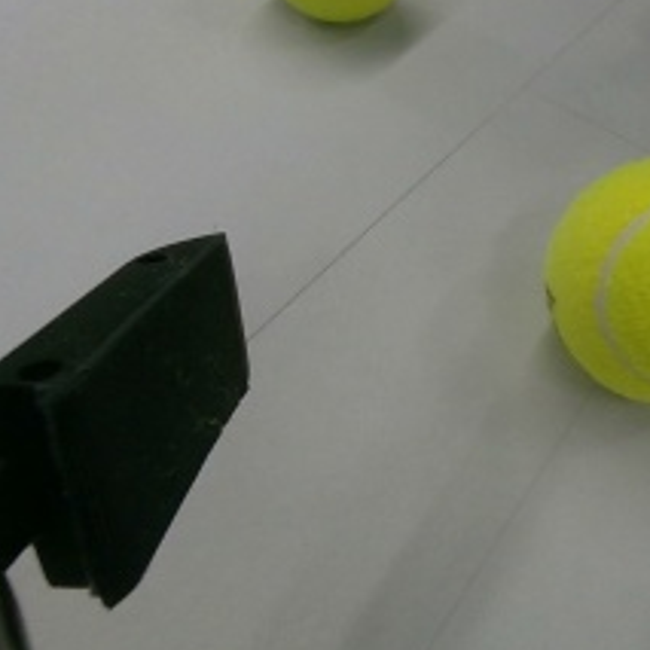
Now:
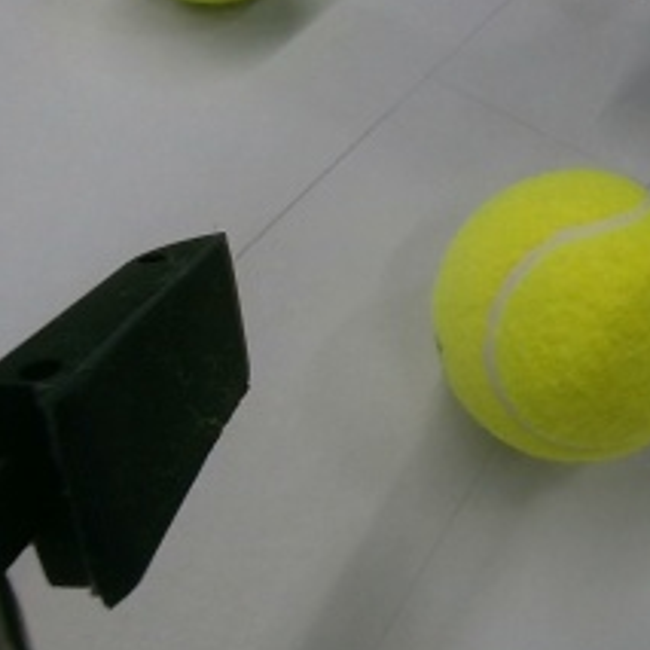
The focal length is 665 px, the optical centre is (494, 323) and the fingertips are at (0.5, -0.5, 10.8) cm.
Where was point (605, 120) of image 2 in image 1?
out of view
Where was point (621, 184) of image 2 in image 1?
out of view
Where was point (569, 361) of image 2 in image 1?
out of view
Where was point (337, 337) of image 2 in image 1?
[451, 299]
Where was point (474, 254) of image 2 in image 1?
[588, 218]
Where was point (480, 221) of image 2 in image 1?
[592, 193]
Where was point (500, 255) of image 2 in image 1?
[612, 218]
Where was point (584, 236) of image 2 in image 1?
out of view
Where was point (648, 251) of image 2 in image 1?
out of view
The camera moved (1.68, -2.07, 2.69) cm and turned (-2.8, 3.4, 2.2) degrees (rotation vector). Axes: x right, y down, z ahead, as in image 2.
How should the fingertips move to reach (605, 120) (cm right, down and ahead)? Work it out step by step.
Same point in image 1: out of view, so can't triangulate
Depth ≈ 25.2 cm
Right of the camera = (x - centre x) * depth / focal length = (605 - 494) * 25.2 / 665 = 4.2 cm
Down from the camera = (y - centre y) * depth / focal length = (120 - 323) * 25.2 / 665 = -7.7 cm
From the fingertips = (right, down, depth) - fingertips = (4.2, -7.7, 25.2) - (0.5, -0.5, 10.8) = (3.7, -7.2, 14.4) cm
Between the fingers? no
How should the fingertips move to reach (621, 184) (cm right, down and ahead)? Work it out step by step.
Same point in image 1: out of view, so can't triangulate
Depth ≈ 14.5 cm
Right of the camera = (x - centre x) * depth / focal length = (621 - 494) * 14.5 / 665 = 2.8 cm
Down from the camera = (y - centre y) * depth / focal length = (184 - 323) * 14.5 / 665 = -3.0 cm
From the fingertips = (right, down, depth) - fingertips = (2.8, -3.0, 14.5) - (0.5, -0.5, 10.8) = (2.3, -2.5, 3.7) cm
Between the fingers? no
